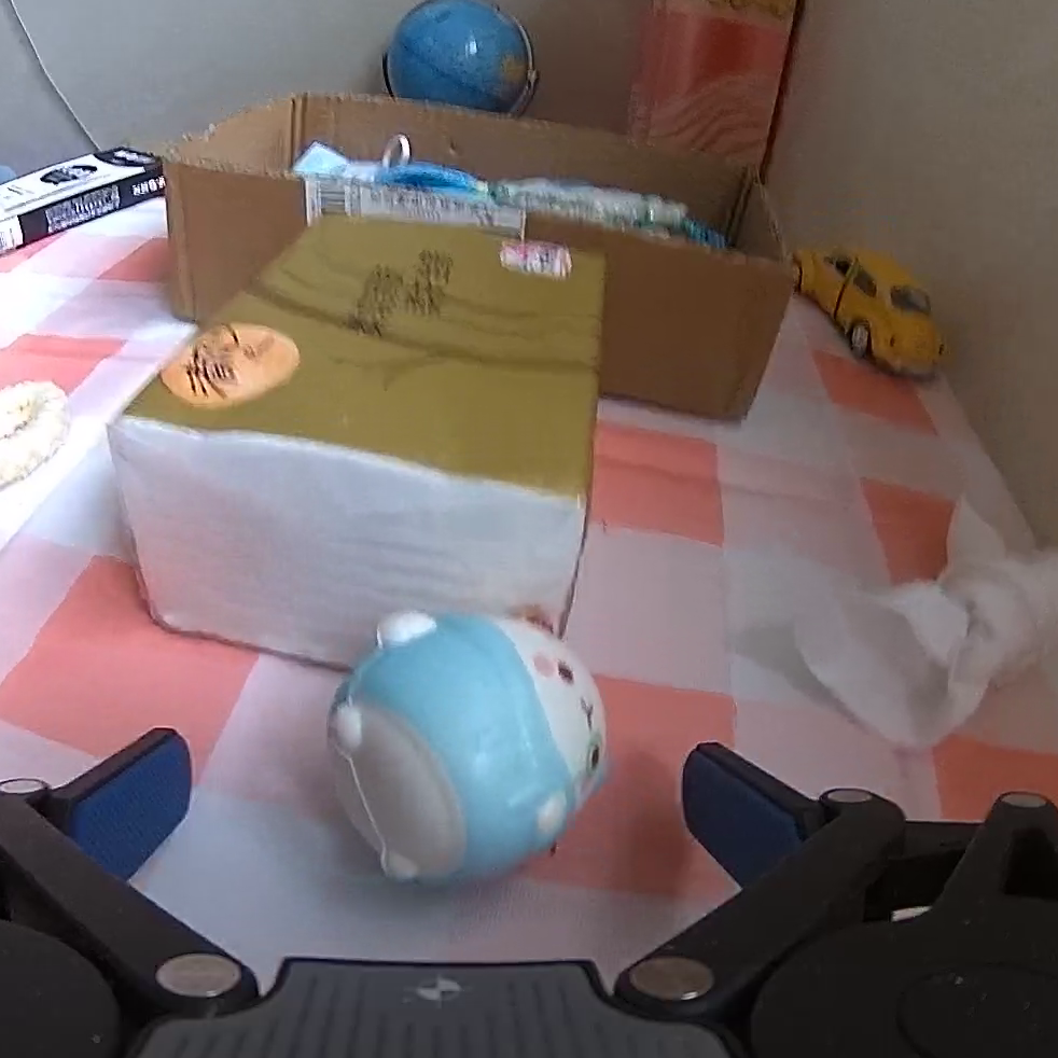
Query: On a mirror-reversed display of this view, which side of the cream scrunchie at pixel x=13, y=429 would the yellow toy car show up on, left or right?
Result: left
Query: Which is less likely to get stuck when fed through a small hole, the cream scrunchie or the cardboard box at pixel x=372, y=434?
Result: the cream scrunchie
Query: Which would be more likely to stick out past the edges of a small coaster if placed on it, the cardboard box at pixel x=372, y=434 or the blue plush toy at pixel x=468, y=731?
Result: the cardboard box
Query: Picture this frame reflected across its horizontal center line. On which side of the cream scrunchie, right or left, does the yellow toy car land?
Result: right
